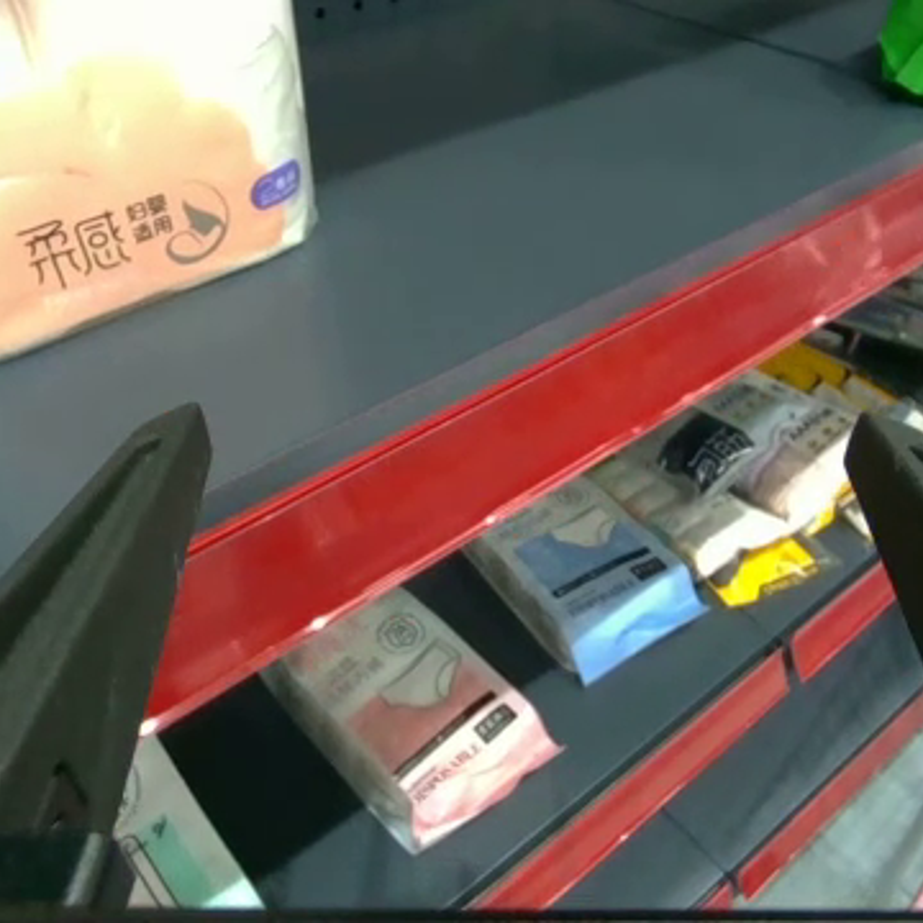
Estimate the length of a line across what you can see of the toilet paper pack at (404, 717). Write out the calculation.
Physical span ≈ 12.3 cm
Edges: (342, 771), (476, 656)
Span in the image = √((476 - 342)² + (771 - 656)²) = 177 px
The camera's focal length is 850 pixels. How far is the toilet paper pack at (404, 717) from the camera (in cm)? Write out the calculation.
Distance = focal length · physical span / span in the image = 850 · 12.3 / 177 = 59.1 cm
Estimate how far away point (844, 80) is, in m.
0.420
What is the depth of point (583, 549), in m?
0.680
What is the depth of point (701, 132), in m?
0.376
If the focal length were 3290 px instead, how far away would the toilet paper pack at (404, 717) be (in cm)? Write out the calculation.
Distance = focal length · physical span / span in the image = 3290 · 12.3 / 177 = 228.6 cm
